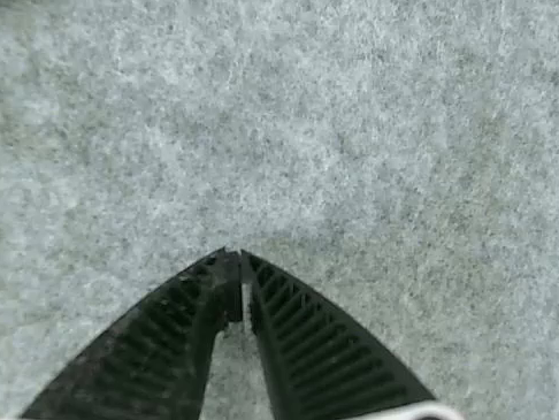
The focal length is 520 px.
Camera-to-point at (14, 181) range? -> Around 15.0 cm
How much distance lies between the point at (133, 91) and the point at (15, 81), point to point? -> Around 3.3 cm
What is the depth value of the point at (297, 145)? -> Around 16.3 cm
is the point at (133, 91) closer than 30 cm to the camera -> Yep
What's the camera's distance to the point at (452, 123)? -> Around 17.1 cm
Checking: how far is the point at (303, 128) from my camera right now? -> Around 16.3 cm
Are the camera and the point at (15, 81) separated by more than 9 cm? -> Yep
